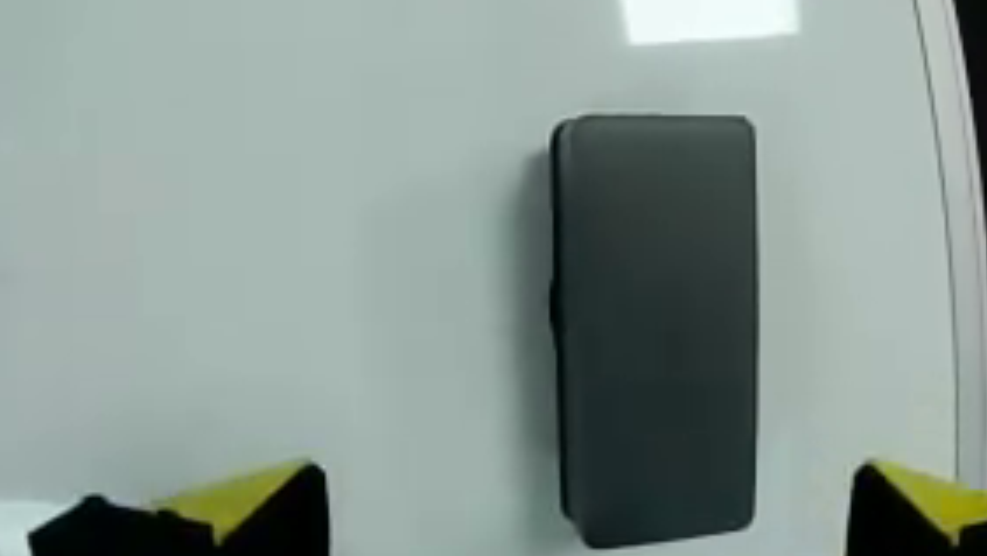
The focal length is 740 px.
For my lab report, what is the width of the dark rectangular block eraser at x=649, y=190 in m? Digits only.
0.051
